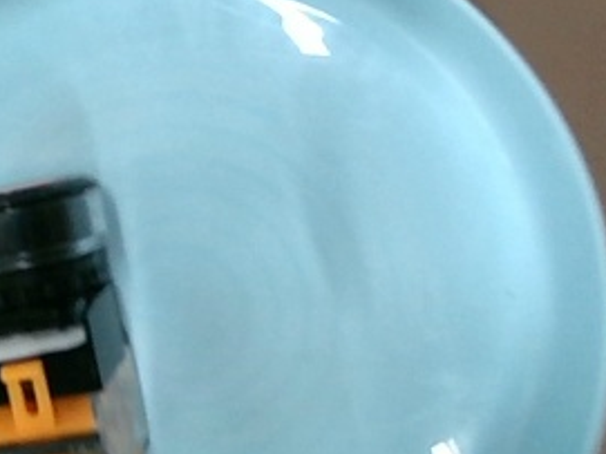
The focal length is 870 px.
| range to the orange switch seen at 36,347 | 16.8 centimetres |
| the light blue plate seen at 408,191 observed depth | 19.7 centimetres |
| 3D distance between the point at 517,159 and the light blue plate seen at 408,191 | 2.5 centimetres |
